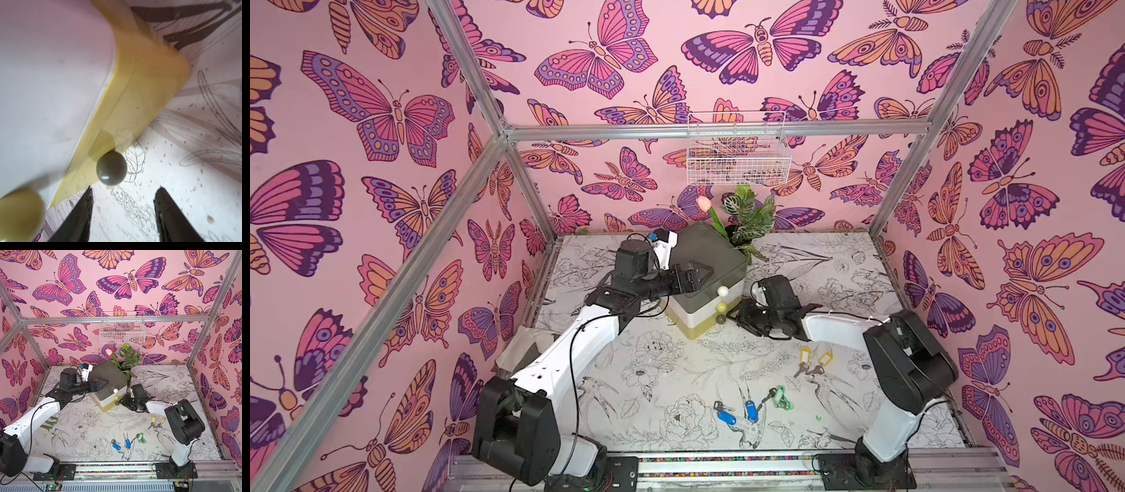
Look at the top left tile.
Is the dark olive knob at <111, 167> within a radius of 4 centimetres around the gripper fingertips? Write 1 for yes and 0 for no.
=> 1
